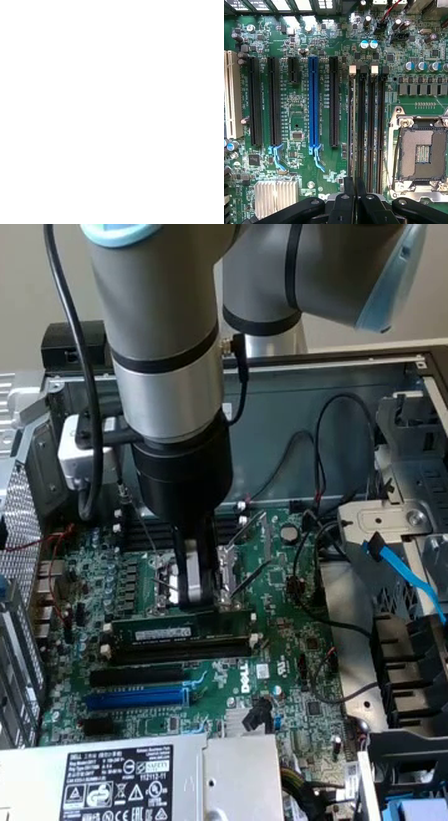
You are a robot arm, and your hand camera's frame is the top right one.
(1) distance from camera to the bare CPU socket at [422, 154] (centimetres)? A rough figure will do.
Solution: Somewhere near 20 cm.
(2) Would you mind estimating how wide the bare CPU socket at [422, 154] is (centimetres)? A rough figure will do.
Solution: Probably around 5 cm.
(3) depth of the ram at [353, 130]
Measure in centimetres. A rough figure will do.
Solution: Its depth is about 19 cm.
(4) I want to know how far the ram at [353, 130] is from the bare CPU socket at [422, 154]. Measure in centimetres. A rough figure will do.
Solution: My estimate is 8 cm.
